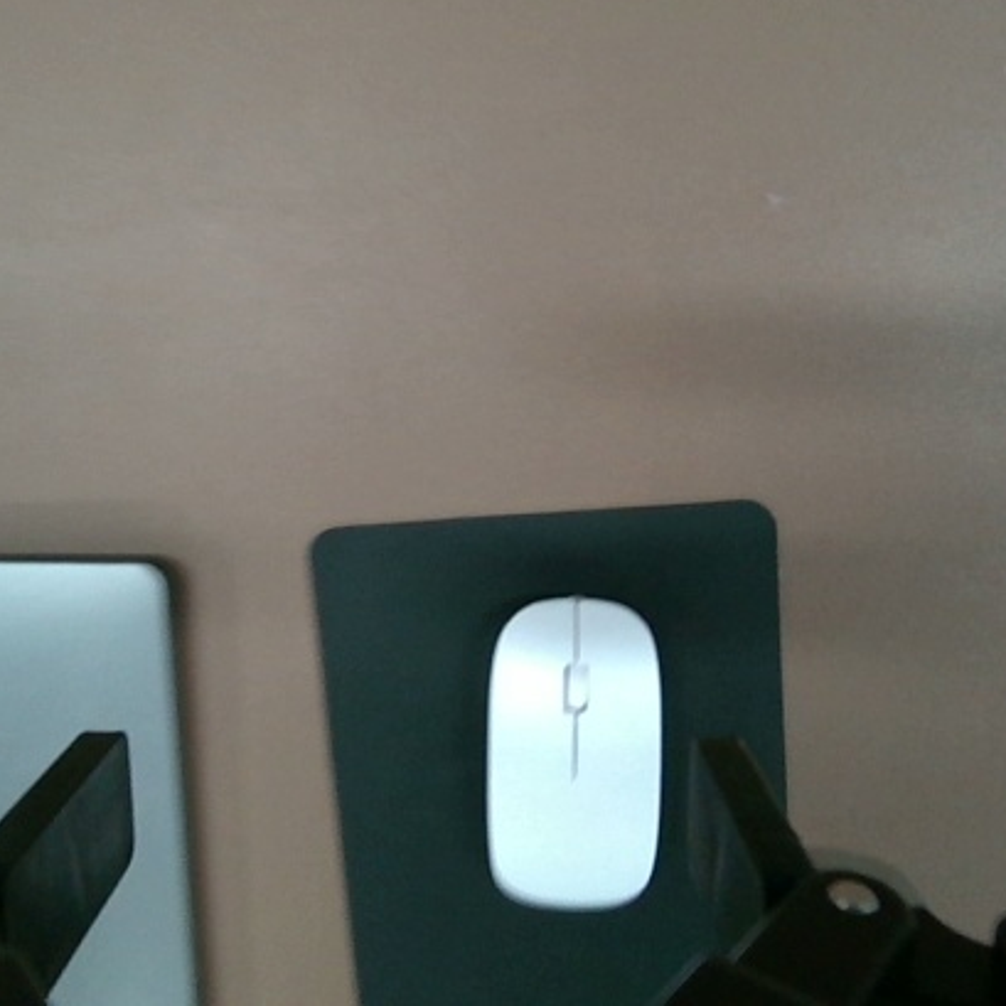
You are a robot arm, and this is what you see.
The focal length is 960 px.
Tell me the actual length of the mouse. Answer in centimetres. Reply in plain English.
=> My estimate is 11.3 cm.
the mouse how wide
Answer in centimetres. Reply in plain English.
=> It measures about 5.9 cm.
